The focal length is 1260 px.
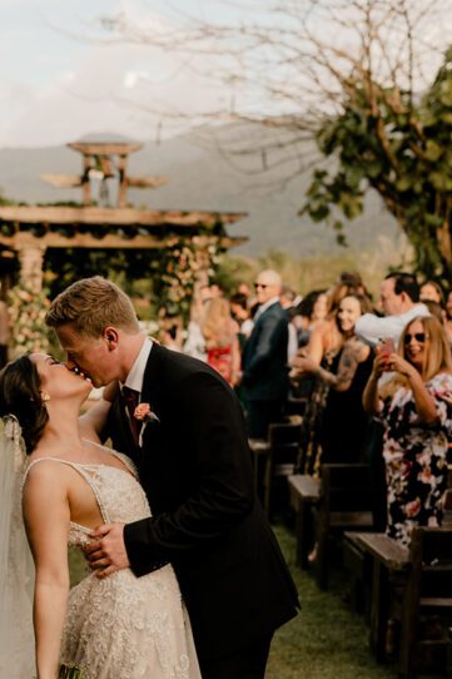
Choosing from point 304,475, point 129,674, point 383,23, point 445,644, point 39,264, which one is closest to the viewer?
point 129,674

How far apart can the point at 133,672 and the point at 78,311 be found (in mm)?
1082

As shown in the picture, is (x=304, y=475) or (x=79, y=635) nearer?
(x=79, y=635)

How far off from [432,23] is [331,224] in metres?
2.37

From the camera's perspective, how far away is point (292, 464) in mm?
10960

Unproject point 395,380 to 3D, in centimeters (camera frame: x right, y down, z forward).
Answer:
(95, 23, 715)

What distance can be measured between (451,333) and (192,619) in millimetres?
7772

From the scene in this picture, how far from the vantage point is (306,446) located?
9.78 metres

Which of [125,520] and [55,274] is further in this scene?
[55,274]

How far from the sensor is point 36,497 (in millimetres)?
3650

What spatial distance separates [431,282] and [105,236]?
39.0 ft

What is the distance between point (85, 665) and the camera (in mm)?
3779

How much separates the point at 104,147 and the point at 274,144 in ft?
31.3

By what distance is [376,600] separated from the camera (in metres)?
6.75

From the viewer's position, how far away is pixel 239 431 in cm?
372

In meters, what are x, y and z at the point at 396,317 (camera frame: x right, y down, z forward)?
(1.08, -0.14, 8.04)

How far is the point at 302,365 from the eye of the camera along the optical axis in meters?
8.86

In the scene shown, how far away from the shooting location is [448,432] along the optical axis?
7140mm

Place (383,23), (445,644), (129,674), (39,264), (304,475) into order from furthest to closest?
(39,264)
(383,23)
(304,475)
(445,644)
(129,674)

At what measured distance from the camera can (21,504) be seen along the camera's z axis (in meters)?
3.81

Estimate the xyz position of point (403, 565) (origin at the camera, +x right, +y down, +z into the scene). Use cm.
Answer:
(88, 113, 628)

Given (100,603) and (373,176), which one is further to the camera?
(373,176)

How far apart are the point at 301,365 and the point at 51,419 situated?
17.0 feet
